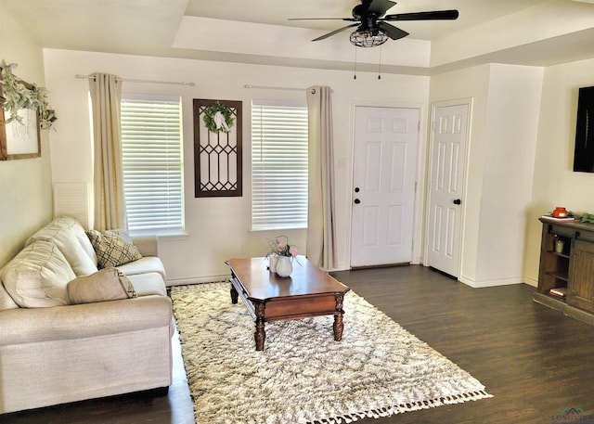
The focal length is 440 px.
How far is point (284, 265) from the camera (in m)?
3.70
